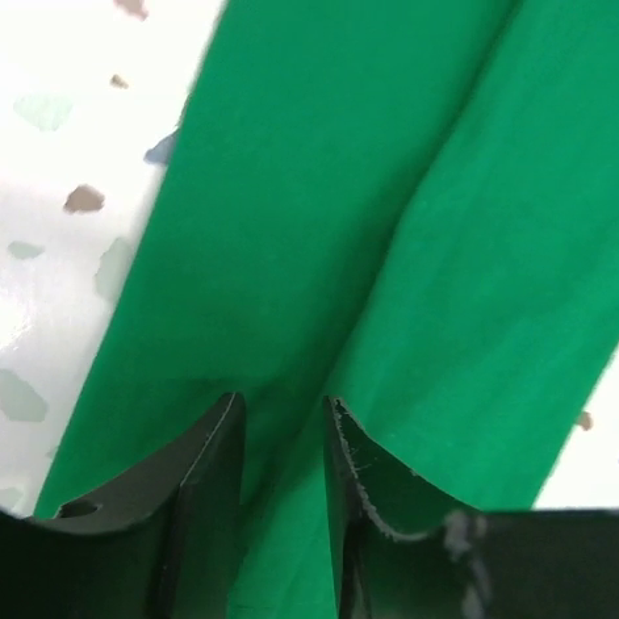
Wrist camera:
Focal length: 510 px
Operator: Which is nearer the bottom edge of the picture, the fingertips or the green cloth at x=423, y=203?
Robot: the fingertips
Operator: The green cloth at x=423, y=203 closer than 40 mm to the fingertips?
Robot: no
